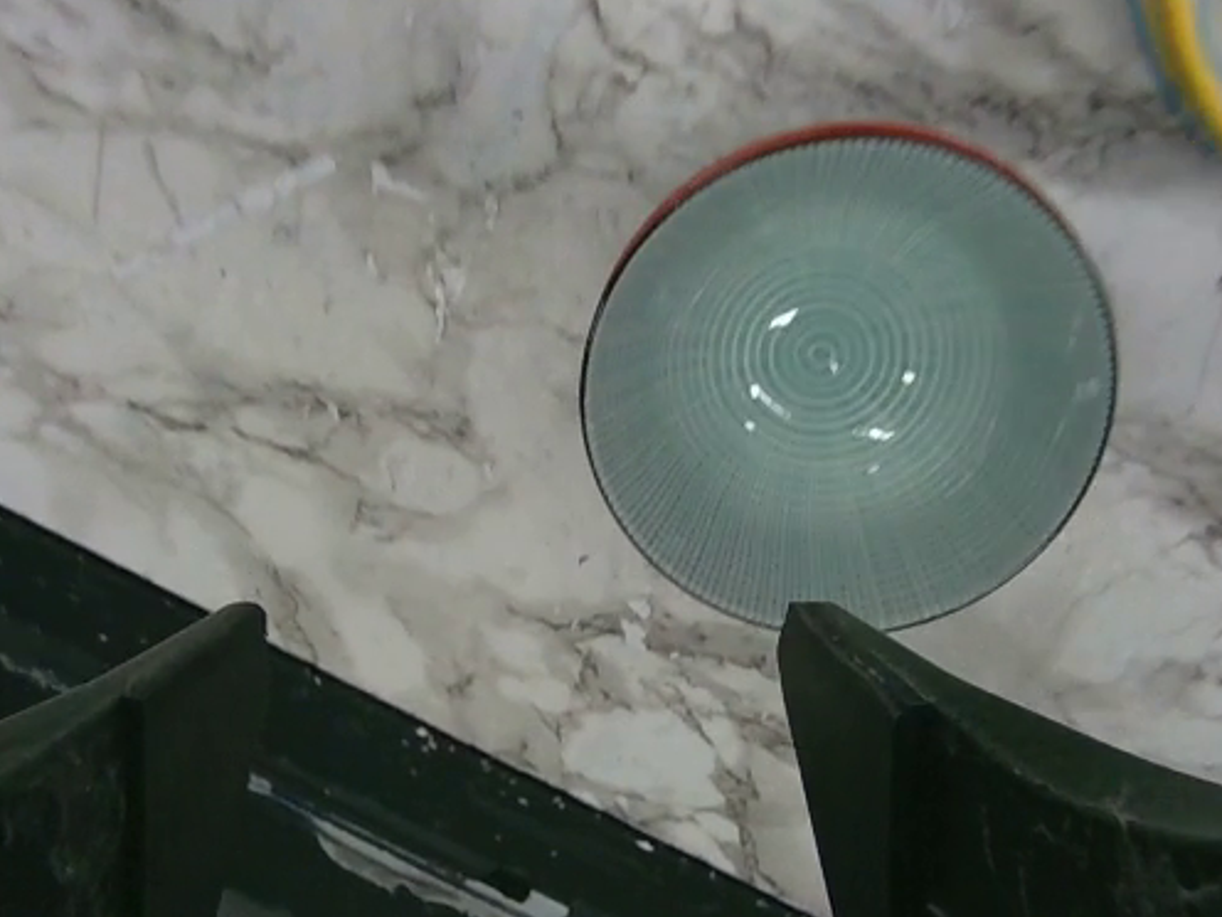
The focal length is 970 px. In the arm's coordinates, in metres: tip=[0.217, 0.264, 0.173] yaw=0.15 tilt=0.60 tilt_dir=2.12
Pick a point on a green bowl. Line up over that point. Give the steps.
Green bowl: pixel (851, 370)
Spot straight below the gripper: (627, 458)
Offset right in the image ≈ 0.051 m
Offset up in the image ≈ 0.015 m
Image right, in the arm's axes = (cos(yaw), sin(yaw)) = (cos(0.15), sin(0.15)) = (0.989, 0.149)
Image up, in the arm's axes = (-sin(yaw), cos(yaw)) = (-0.149, 0.989)
Move = offset right × image right + offset up × image up = 0.051 × (0.989, 0.149) + 0.015 × (-0.149, 0.989) = (0.048, 0.022) m
Goal = tip + move = (0.217, 0.264) + (0.048, 0.022) = (0.265, 0.286) m
Distance to move = √(0.048² + 0.022²) = 0.053 m
Lined up to begin with (within 0.02 m)? 0.053 ≥ 0.02, so no
